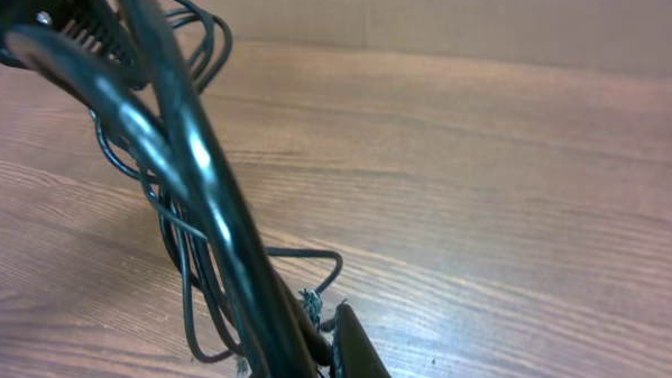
| point (x=517, y=356) camera range | 33.1 cm |
| range offset point (x=313, y=12) behind point (x=657, y=213) | 22.4 cm |
| measured depth of point (x=541, y=348) | 33.2 cm |
| point (x=162, y=76) camera range | 6.4 cm |
| measured depth of point (x=254, y=98) | 59.0 cm |
| point (x=85, y=173) depth (from camera) | 53.3 cm |
| point-to-point distance point (x=657, y=213)–point (x=254, y=98) | 54.8 cm |
